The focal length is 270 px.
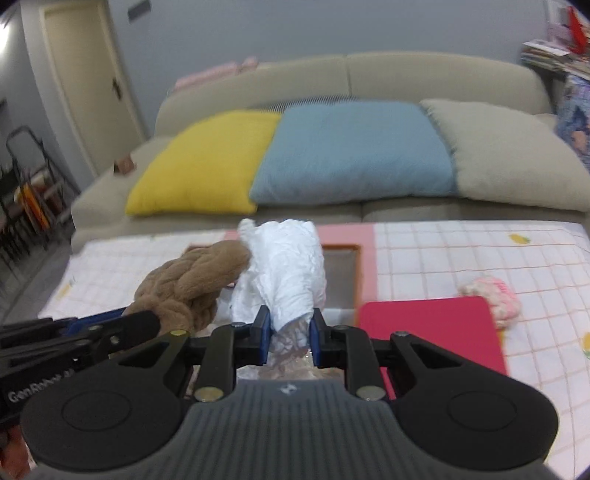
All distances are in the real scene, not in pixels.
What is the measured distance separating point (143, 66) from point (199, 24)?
435 millimetres

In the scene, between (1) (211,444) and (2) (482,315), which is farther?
(2) (482,315)

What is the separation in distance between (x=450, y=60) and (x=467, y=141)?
0.725 m

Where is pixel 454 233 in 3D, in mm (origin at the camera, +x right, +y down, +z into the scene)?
(281, -26, 418)

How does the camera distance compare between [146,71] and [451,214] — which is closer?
[451,214]

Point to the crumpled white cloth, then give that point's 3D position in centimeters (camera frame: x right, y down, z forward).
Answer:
(288, 266), at (-0.2, 0.9, 15.2)

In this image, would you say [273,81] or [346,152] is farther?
[273,81]

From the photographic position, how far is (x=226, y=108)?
1109mm

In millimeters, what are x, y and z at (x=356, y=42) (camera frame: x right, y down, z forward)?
(292, -936, 971)

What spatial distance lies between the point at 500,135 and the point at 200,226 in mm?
722

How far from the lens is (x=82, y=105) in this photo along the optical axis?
1.707 metres

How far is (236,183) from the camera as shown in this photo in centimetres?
56.4

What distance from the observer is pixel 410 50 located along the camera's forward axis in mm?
932

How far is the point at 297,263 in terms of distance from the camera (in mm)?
154

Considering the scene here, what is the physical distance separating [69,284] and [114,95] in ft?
8.531

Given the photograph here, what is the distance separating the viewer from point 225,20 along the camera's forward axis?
3.218 feet

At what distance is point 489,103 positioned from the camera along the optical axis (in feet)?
2.664

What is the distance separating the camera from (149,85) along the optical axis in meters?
1.267
